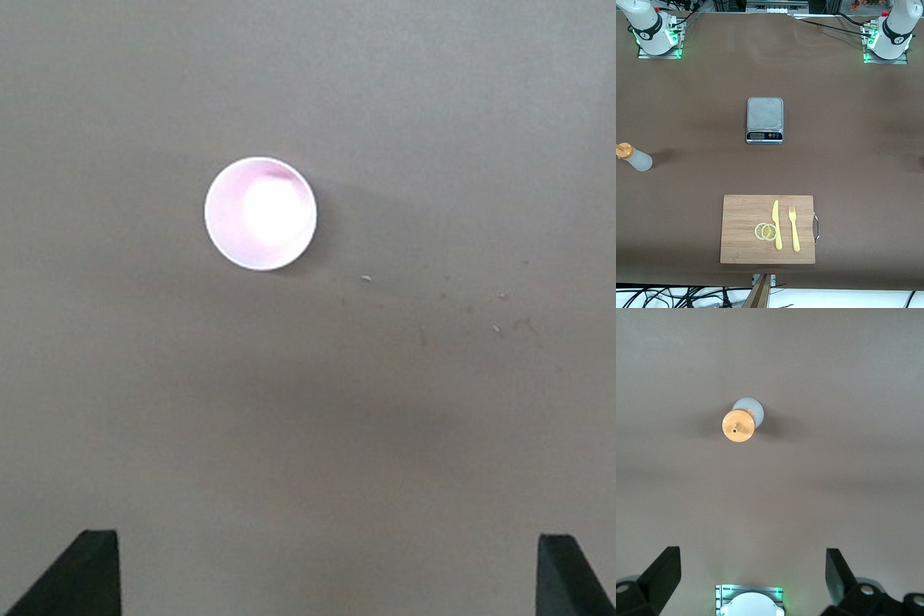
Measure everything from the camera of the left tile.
I'm curious how wide the cup at [260, 212] is. I need it in centimeters. Number only.
Answer: 8.4
What's the distance to the cup at [260, 212] from the camera position? I need it in centimeters. Number only.
Answer: 55.6
